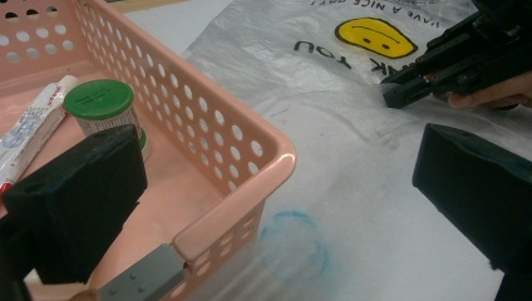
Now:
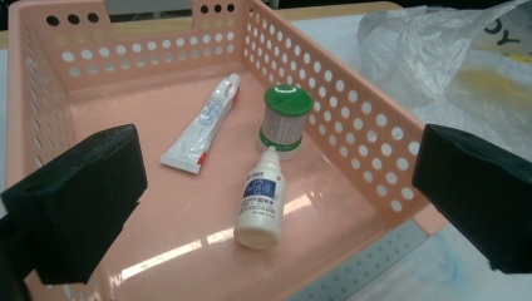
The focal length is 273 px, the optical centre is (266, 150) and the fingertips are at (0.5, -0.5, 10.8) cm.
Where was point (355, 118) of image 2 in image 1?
[185, 107]
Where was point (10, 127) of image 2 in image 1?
out of view
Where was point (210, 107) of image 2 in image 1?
[23, 122]
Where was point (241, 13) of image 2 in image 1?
[64, 0]
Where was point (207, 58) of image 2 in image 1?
[36, 60]
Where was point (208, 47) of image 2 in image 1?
[32, 46]
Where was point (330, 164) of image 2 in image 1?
[188, 164]
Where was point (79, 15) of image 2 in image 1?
out of view
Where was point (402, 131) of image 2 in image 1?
[222, 115]
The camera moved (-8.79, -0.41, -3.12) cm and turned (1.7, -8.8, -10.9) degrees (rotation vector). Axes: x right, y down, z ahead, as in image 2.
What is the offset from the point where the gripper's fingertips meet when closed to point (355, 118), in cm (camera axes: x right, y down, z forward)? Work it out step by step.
Same point in image 1: (185, 107)
Lens distortion: small
Corrected for the turn = (185, 107) rotated by (-1.7, 8.8, 10.9) degrees = (237, 106)
Parallax in x = 237 − 355 = -118 px
Pixels from centre = 237 − 266 = -29 px
Depth = (focal length × move right − pixels from centre × move ahead) / parallax = (273 × (-8.79) − (-29) × (-3.12)) / (-118) = (-2399.67 − 90.48) / (-118) = -2490.15 / (-118) = 21.1 cm
Right of the camera = (x − centre x) × depth / focal length = (355 − 266) × 21.1 / 273 = 6.9 cm
Down from the camera = (y − centre y) × depth / focal length = (118 − 150) × 21.1 / 273 = -2.5 cm
Offset = (right, down, depth) − fingertips = (6.9, -2.5, 21.1) − (0.5, -0.5, 10.8) = (6.4, -2.0, 10.3) cm
Between the fingers? no
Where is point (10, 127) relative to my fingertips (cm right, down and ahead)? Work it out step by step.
Same point in image 1: out of view, so can't triangulate
Estimated depth ≈ 11.3 cm
Right of the camera = (x − centre x) × depth / focal length = (10 − 266) × 11.3 / 273 = -10.6 cm
Down from the camera = (y − centre y) × depth / focal length = (127 − 150) × 11.3 / 273 = -1.0 cm
Offset = (right, down, depth) − fingertips = (-10.6, -1.0, 11.3) − (0.5, -0.5, 10.8) = (-11.1, -0.5, 0.5) cm
Between the fingers? no
